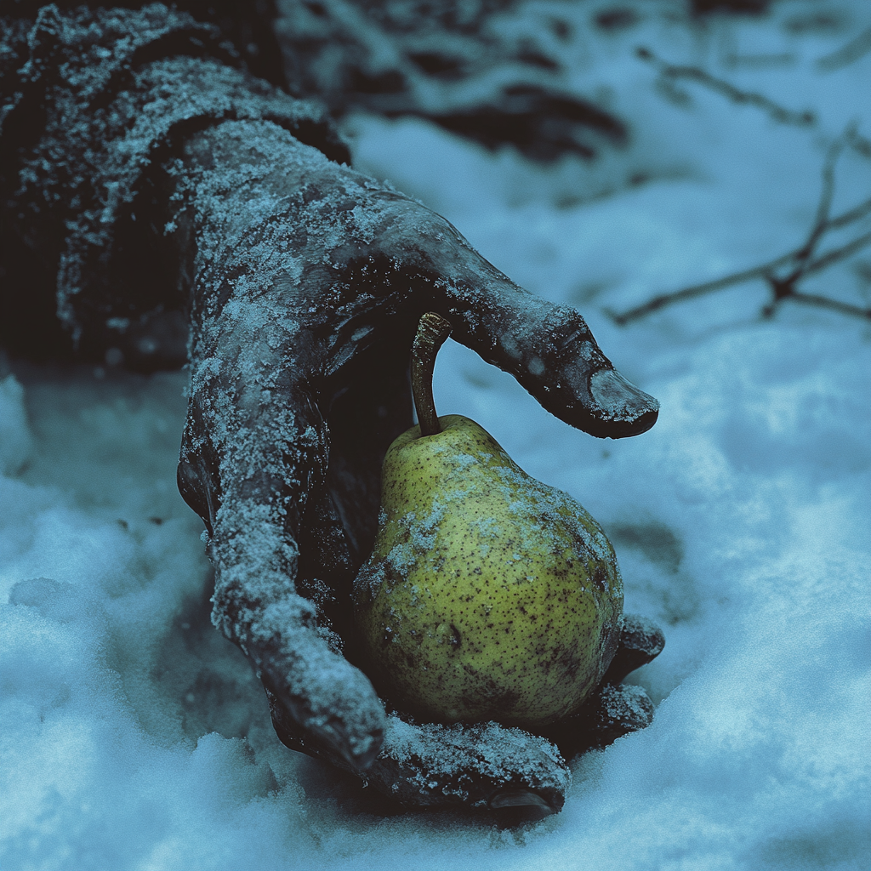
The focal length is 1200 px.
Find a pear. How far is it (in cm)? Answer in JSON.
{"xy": [480, 577], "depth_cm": 30.8}
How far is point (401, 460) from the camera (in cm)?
34.5
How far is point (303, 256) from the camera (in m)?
0.347
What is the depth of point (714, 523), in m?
0.417
